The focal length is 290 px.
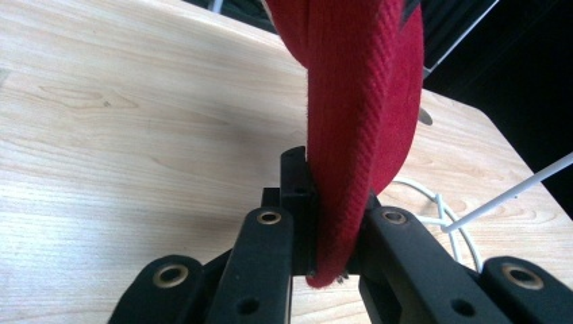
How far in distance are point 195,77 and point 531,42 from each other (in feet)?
4.725

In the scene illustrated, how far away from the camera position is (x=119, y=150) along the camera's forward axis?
198 millimetres

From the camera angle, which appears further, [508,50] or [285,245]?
[508,50]

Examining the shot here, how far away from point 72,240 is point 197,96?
0.153m

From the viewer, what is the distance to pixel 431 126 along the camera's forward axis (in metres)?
0.454

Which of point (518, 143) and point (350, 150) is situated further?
point (518, 143)

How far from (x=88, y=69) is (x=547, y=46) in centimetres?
152.2

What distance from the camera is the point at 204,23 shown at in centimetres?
34.3

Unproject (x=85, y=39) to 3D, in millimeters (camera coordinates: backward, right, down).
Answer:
(-245, -169, -103)

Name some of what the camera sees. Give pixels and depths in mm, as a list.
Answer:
- red fabric (361, 128): 66 mm

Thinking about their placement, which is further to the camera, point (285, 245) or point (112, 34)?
point (112, 34)

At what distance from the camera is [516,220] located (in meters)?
0.389

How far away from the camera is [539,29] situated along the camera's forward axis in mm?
1136

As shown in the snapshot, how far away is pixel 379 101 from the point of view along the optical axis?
0.207ft

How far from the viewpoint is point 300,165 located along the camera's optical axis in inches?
3.86

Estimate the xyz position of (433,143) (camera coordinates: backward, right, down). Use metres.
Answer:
(-0.417, 0.209, -0.027)

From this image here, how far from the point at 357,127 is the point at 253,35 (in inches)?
13.87

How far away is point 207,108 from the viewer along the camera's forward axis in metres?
0.259
